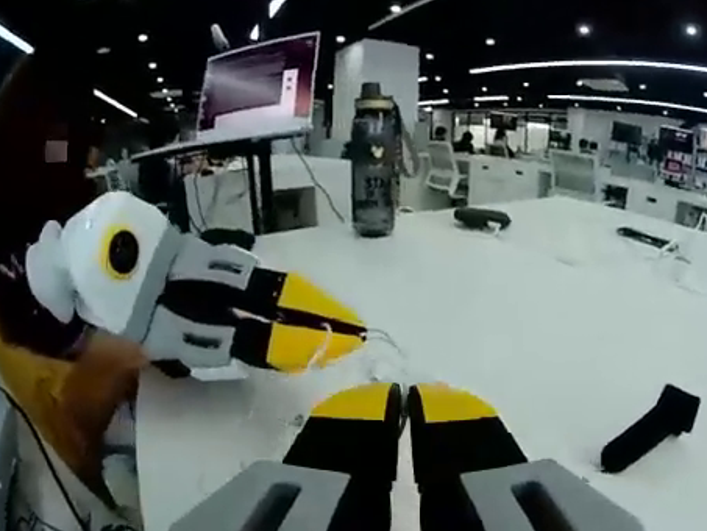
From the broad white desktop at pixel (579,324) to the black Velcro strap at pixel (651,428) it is 16.8 centimetres.
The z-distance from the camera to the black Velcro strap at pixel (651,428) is 10.1 centimetres.
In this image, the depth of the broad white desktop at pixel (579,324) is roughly 25.4 centimetres.
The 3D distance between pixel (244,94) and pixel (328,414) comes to 83.6 centimetres.
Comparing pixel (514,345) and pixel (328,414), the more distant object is pixel (514,345).
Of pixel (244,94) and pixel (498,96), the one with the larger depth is pixel (498,96).
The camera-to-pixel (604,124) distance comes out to 386.6 centimetres.
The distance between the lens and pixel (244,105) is 72.7 centimetres.
